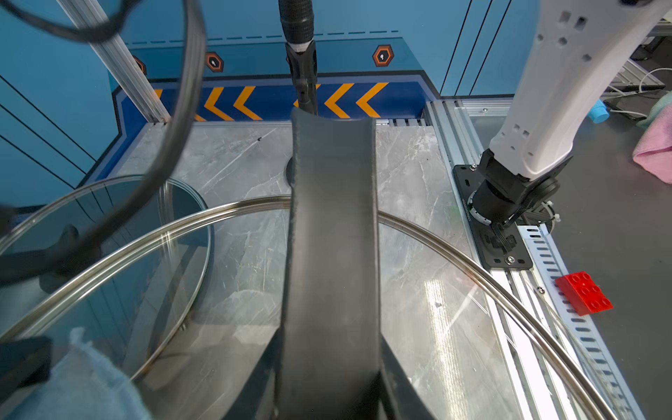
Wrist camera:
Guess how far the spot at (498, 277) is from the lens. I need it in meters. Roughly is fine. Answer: 0.36 m
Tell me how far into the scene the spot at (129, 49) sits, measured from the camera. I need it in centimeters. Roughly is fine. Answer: 54 cm
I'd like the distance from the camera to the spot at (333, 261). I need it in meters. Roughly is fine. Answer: 0.08 m
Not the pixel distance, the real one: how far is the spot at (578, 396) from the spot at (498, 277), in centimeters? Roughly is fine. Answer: 30 cm
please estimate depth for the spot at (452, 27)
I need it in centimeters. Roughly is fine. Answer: 47 cm
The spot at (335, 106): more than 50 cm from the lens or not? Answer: yep
